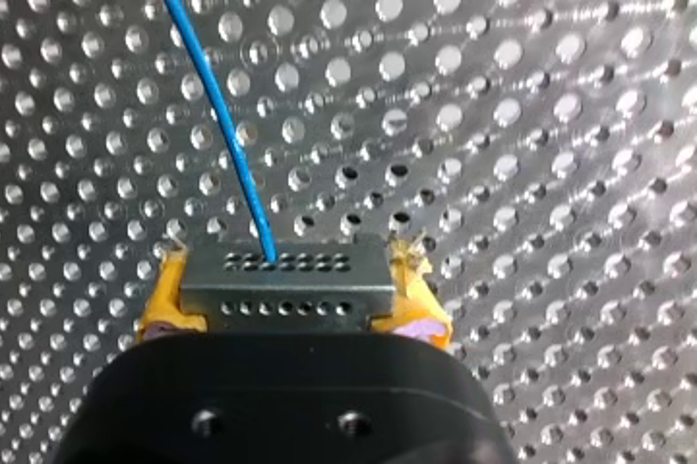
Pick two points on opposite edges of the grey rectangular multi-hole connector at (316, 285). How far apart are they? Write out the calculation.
True size ≈ 4.3 cm
Endpoints: (180, 292), (391, 282)
Size in pixels = sqrt((391 - 180)^2 + (292 - 282)^2) = 211 px
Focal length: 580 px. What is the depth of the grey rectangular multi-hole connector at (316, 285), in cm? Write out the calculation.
Distance = focal length * true size / size in pixels = 580 * 4.3 / 211 = 11.8 cm
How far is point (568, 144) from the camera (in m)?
0.211
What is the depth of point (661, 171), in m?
0.207
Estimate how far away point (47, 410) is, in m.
0.330
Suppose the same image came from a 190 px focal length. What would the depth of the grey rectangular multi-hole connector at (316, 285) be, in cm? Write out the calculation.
Distance = focal length * true size / size in pixels = 190 * 4.3 / 211 = 3.9 cm
